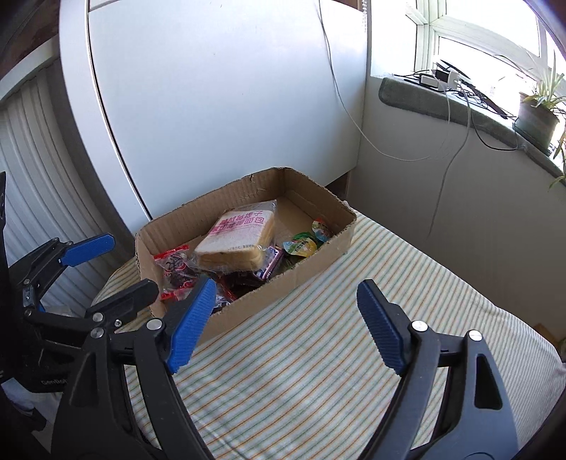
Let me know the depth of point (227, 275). Roughly 24.8 cm.
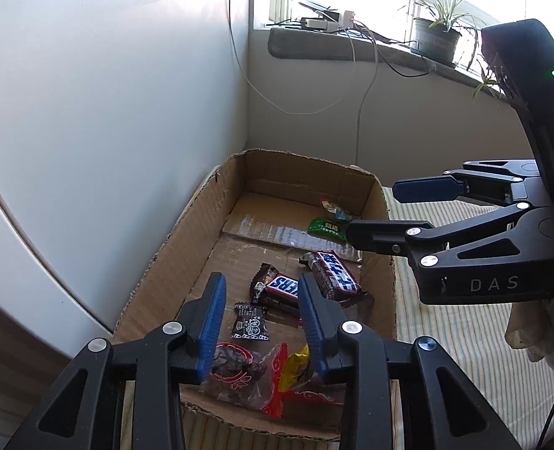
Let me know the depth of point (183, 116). Roughly 28.0 cm.
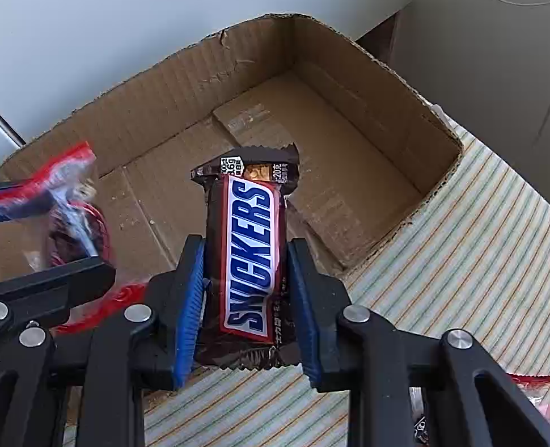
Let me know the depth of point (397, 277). Roughly 20.8 cm.
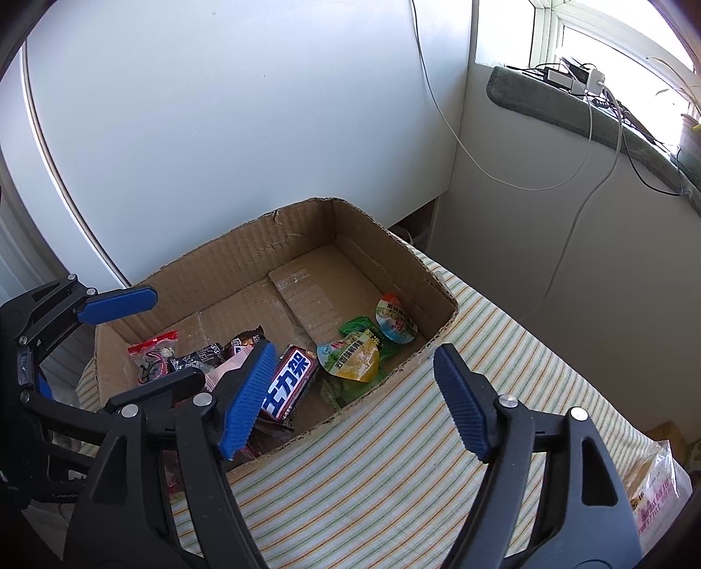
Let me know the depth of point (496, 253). Roughly 55.6 cm.
